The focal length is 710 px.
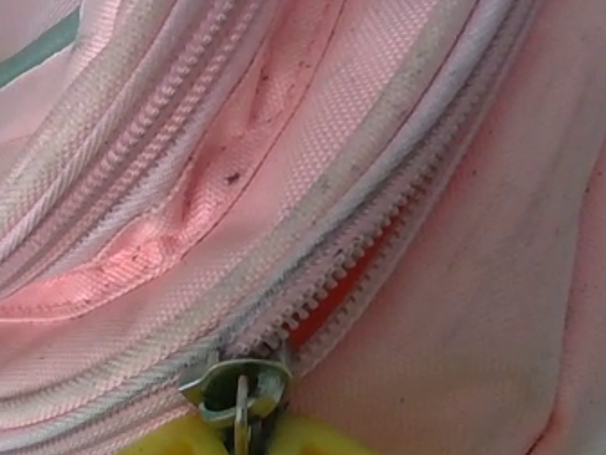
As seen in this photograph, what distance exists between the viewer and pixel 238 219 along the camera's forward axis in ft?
0.299

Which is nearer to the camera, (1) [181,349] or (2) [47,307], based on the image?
(1) [181,349]

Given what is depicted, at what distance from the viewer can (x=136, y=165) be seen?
94mm

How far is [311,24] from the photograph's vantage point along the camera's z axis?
94 millimetres

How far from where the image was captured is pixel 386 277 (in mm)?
92

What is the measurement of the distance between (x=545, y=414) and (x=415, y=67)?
54mm

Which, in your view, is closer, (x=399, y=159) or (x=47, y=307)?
(x=399, y=159)

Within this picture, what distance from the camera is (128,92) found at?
0.291ft

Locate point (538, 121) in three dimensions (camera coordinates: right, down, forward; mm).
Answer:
(32, -14, 99)

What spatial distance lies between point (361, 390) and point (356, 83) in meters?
0.040

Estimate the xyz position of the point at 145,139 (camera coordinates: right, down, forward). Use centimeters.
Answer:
(-2.1, -1.2, 9.2)

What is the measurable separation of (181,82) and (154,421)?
45 mm

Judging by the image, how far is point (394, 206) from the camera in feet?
0.289

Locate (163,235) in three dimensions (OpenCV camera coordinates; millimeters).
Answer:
(-19, 1, 96)

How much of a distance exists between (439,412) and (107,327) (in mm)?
47

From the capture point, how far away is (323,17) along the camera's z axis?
93mm

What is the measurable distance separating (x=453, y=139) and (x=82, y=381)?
0.059 metres

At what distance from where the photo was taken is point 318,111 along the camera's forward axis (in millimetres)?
90

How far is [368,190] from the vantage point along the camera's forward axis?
0.282 feet

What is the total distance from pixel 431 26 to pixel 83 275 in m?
0.060
